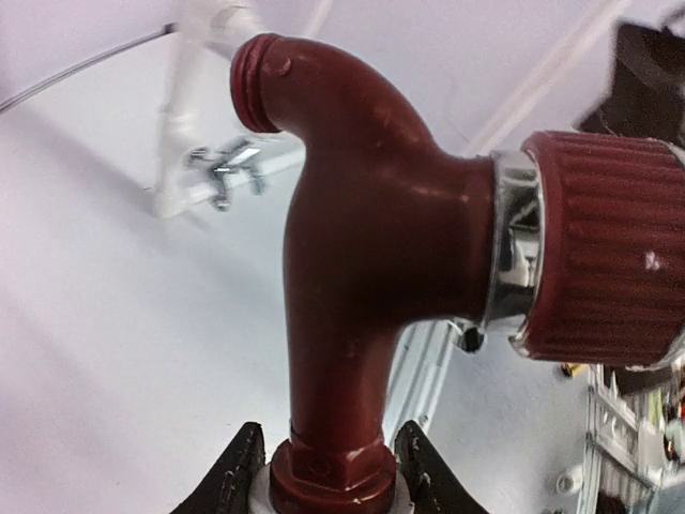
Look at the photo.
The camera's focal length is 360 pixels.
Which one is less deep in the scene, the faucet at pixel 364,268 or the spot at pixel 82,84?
The faucet at pixel 364,268.
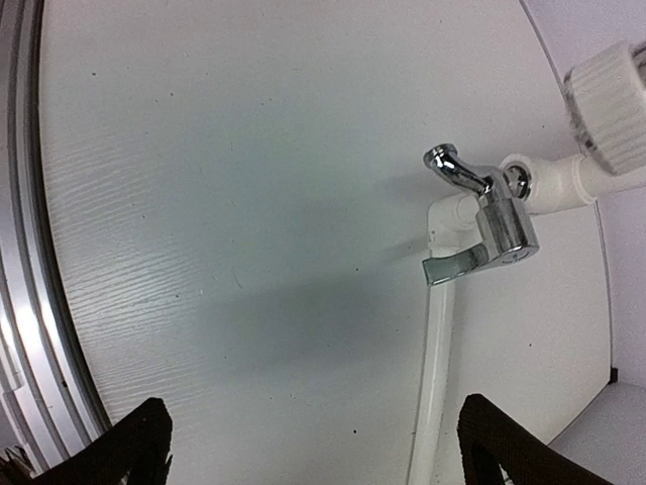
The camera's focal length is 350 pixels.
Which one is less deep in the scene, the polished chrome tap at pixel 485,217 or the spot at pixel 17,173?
The polished chrome tap at pixel 485,217.
